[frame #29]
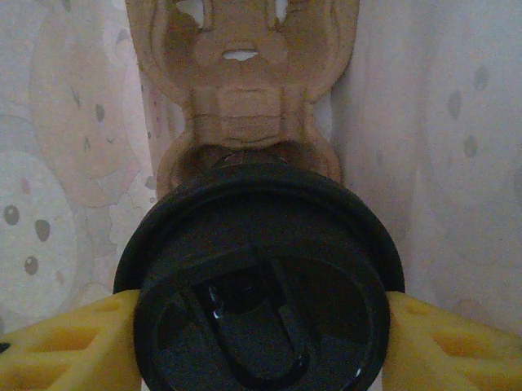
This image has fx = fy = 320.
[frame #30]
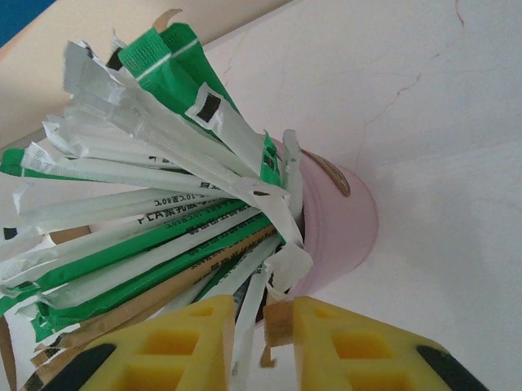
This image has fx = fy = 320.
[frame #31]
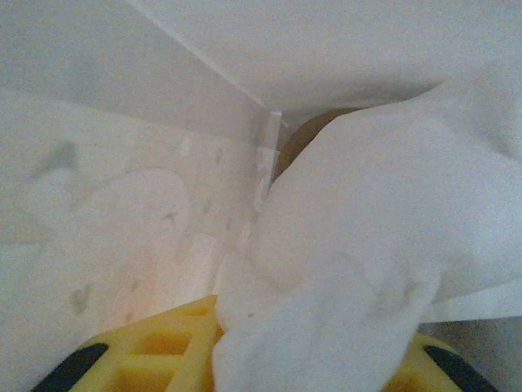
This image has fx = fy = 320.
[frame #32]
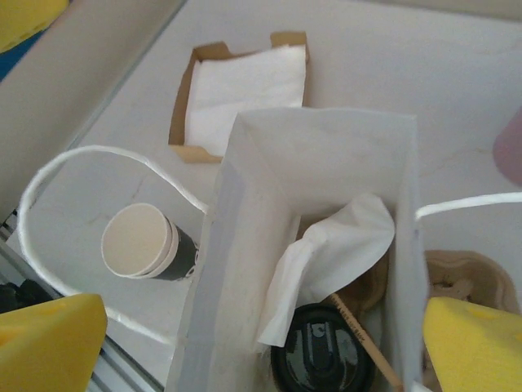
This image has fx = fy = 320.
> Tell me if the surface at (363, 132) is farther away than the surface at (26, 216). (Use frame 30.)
yes
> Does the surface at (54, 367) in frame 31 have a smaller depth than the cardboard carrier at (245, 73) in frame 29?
yes
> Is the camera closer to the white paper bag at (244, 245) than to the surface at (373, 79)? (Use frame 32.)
yes
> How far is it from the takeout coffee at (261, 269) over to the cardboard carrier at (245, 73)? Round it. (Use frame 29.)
13 centimeters
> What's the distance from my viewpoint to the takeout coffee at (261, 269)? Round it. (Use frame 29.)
8 centimeters
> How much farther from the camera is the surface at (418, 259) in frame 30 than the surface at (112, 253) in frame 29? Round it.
11 centimeters
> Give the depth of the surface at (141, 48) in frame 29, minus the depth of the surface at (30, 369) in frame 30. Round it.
-32 centimeters
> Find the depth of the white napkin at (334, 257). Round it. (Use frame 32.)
29 centimeters
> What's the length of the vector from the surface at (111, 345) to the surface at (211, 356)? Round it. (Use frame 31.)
2 centimeters
